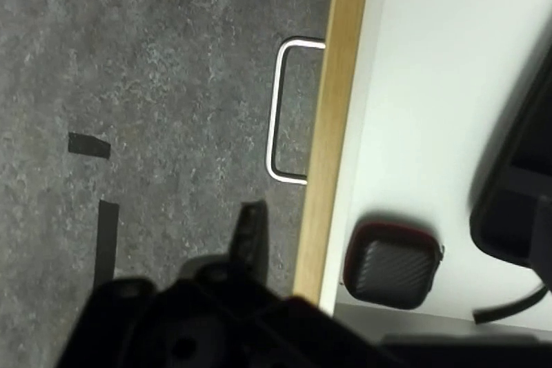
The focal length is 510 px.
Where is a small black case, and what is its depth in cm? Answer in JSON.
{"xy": [392, 264], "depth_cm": 42.5}
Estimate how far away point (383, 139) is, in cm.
41.4
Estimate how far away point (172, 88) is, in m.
1.131
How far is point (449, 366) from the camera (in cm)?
9.0
